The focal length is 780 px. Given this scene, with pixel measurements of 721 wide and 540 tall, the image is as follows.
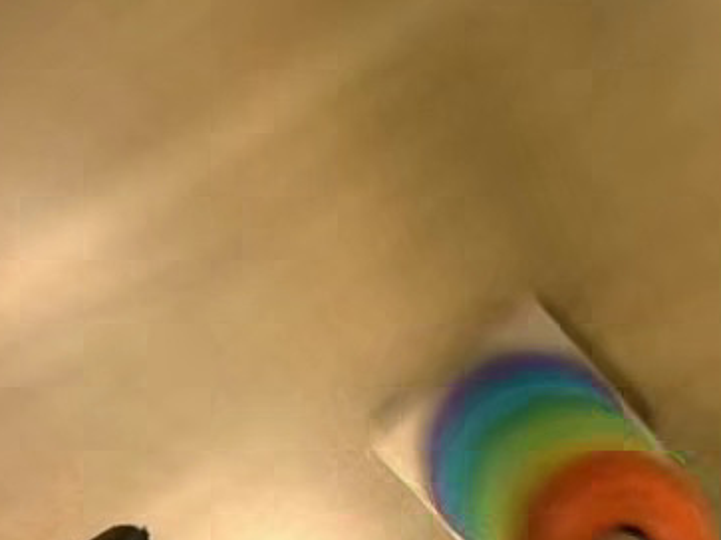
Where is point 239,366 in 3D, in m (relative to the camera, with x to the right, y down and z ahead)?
(-0.048, 0.039, 0.322)

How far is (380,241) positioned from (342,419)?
0.244 feet

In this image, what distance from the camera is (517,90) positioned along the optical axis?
32.0 cm

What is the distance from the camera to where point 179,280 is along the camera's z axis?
0.33 m

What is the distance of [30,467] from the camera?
1.068ft

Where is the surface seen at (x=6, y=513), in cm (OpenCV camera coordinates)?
(-13.8, 9.7, 32.6)

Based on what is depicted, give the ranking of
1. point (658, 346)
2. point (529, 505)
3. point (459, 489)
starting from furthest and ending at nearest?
point (658, 346) > point (459, 489) > point (529, 505)

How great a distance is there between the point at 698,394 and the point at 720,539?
62mm

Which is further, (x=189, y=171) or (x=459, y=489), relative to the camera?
(x=189, y=171)

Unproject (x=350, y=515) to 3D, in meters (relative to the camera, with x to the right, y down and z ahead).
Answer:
(-0.003, 0.100, 0.317)

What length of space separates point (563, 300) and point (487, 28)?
118 millimetres

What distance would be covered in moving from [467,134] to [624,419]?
154mm

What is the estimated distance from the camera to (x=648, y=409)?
31.1 centimetres

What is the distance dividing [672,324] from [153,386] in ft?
0.70

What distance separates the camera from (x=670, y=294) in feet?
1.02

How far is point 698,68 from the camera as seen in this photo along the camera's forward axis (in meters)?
0.32

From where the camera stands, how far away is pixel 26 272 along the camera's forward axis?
1.078ft

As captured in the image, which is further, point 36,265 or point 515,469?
point 36,265

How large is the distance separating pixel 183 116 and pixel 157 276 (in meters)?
0.07

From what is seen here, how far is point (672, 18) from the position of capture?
31.7 cm

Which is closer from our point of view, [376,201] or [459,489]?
[459,489]

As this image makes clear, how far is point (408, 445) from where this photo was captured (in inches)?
11.69

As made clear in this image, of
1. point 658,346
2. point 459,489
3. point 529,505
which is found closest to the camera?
point 529,505
